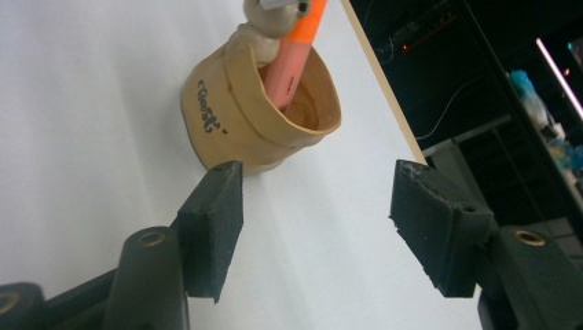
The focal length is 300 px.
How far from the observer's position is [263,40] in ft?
0.495

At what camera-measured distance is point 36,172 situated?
0.443 feet

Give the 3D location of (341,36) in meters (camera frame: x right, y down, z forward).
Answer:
(0.074, -0.187, 0.435)

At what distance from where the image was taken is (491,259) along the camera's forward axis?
0.056m

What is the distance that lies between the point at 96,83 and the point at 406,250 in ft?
1.015

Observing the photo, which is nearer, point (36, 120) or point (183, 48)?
point (36, 120)

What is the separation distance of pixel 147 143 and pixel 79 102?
0.040m

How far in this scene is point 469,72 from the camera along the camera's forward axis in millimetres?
1490

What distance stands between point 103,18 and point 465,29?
1118 mm

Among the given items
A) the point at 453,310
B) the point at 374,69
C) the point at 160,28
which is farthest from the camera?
the point at 374,69

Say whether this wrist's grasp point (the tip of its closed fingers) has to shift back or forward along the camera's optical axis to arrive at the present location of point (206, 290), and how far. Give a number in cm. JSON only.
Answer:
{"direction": "back", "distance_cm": 4.0}

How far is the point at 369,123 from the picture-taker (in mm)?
381

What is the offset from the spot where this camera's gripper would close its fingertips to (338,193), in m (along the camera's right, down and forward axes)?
(0.036, 0.020, 0.168)

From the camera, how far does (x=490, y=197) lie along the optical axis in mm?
1524

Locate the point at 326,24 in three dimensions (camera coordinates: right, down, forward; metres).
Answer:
(0.050, -0.198, 0.419)

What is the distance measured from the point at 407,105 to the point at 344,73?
1.446m

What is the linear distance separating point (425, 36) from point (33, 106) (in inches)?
77.72

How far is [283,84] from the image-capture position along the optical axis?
18.5cm

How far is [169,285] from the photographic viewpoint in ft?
0.180

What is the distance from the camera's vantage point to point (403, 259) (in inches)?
12.16

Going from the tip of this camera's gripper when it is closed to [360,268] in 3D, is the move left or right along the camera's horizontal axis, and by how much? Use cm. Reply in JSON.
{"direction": "right", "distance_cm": 5.2}

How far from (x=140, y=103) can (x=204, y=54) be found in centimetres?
7.6

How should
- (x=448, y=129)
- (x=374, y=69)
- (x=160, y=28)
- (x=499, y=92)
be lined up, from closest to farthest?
(x=160, y=28)
(x=374, y=69)
(x=499, y=92)
(x=448, y=129)

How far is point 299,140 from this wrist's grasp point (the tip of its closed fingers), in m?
0.052

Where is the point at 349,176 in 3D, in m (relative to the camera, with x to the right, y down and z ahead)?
(0.060, 0.012, 0.304)

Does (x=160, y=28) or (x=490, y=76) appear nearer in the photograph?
(x=160, y=28)

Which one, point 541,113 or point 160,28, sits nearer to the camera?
point 160,28
